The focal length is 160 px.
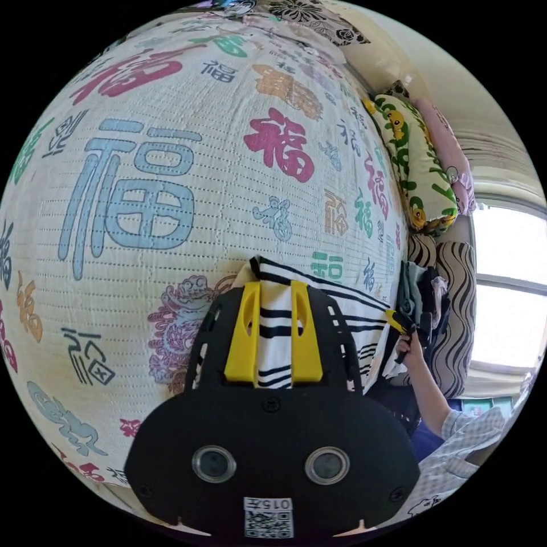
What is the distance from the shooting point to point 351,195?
0.299 m

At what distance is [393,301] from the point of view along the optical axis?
1.999ft

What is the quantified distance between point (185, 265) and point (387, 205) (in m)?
0.665

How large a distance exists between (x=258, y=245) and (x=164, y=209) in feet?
0.358

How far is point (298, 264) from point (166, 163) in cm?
20.3

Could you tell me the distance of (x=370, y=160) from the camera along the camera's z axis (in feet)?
1.258

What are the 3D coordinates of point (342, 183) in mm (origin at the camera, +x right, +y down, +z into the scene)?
(135, -197, 279)

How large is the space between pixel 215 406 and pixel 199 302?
122 mm

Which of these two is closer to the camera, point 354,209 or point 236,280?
point 236,280

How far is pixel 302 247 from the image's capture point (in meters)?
0.224

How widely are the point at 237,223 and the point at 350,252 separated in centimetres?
23.2

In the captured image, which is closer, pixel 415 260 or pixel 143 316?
pixel 143 316

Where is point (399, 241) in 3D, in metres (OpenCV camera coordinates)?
(0.601, -0.182, 0.633)

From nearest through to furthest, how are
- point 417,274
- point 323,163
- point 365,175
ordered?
point 323,163 → point 365,175 → point 417,274

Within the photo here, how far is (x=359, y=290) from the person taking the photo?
1.104 feet

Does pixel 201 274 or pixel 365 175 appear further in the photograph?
pixel 365 175

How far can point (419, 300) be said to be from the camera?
23.62 inches

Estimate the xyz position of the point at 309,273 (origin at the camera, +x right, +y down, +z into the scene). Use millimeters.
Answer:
(49, -8, 236)

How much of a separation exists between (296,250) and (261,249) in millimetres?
54

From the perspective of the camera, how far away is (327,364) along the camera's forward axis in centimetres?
6.5

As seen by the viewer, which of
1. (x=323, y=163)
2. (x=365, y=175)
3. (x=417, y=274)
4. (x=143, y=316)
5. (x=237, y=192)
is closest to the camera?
(x=143, y=316)

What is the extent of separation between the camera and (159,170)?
0.111 metres

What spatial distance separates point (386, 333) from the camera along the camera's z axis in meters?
0.598
